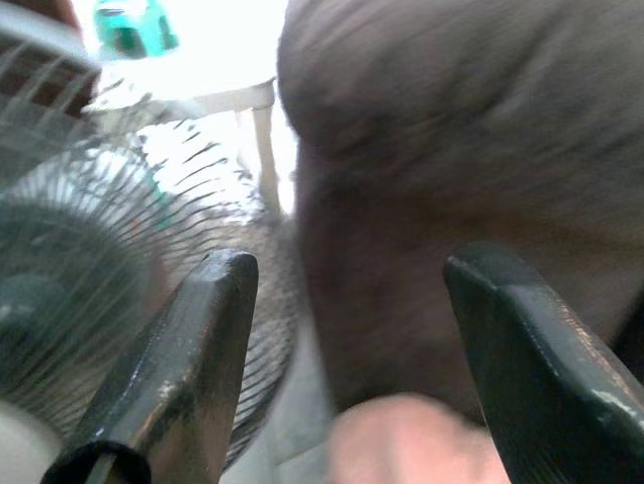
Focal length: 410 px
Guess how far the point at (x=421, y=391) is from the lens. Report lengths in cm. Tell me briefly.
The point at (x=421, y=391) sits 31.2 centimetres from the camera.
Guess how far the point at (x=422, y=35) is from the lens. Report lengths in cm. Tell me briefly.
The point at (x=422, y=35) sits 14.0 centimetres from the camera.
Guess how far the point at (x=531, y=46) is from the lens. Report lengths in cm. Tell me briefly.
The point at (x=531, y=46) sits 13.7 centimetres from the camera.
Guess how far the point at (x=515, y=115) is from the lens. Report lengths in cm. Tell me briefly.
The point at (x=515, y=115) sits 14.4 centimetres from the camera.
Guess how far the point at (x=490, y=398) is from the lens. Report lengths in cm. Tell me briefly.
The point at (x=490, y=398) sits 7.6 centimetres from the camera.
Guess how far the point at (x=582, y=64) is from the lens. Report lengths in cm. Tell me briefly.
The point at (x=582, y=64) sits 13.9 centimetres from the camera.
